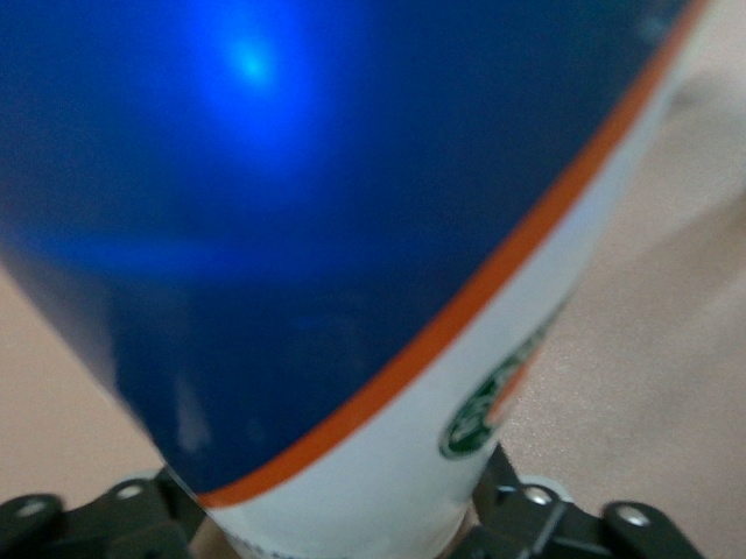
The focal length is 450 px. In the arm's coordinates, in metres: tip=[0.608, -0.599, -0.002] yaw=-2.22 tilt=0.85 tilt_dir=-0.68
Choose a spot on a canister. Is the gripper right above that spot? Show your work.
Canister: at (349, 234)
Going straight down, the gripper lands at: (348, 455)
Offset right in the picture ~ 0.004 m
Offset up in the picture ~ -0.005 m, ignoring height (the point only appears above the landing spot because of the viewpoint)
Picture right, in the arm's axes = (cos(yaw), sin(yaw)) = (cos(-2.22), sin(-2.22)) = (-0.605, -0.797)
Picture up, in the arm's axes = (-sin(yaw), cos(yaw)) = (0.797, -0.605)
Move = offset right * picture right + offset up * picture up = 0.004 * (-0.605, -0.797) + (-0.005) * (0.797, -0.605) = (-0.006, 0.000) m
Target = tip + move = (0.608, -0.599) + (-0.006, 0.000) = (0.602, -0.599) m
Length of the move = sqrt((-0.006)**2 + 0.000**2) = 0.006 m
Lined up (within 0.02 m)? 0.006 < 0.02, so yes
